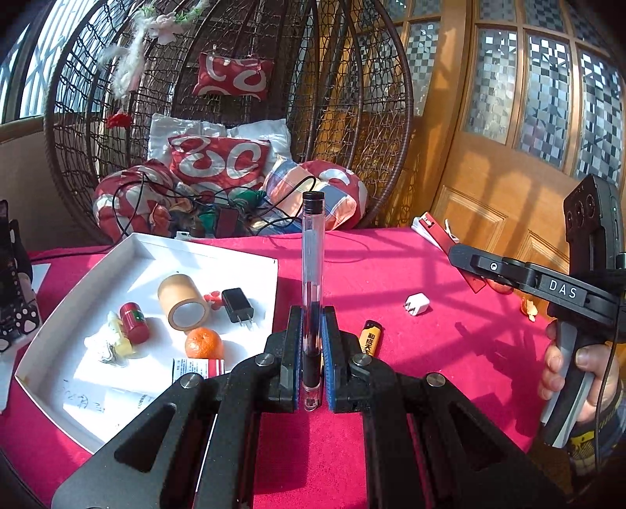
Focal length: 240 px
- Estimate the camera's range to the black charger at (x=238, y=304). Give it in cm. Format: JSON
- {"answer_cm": 27.4}
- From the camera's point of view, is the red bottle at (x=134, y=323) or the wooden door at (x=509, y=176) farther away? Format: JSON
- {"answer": "wooden door"}
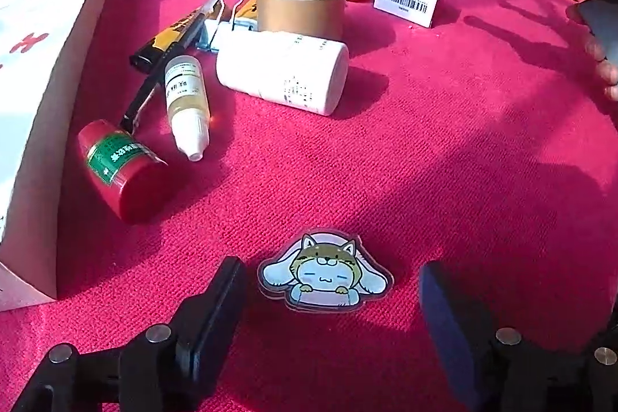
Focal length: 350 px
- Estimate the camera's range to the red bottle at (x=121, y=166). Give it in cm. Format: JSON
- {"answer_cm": 11.1}
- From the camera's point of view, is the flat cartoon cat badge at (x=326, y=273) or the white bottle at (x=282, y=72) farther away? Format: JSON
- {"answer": "white bottle"}
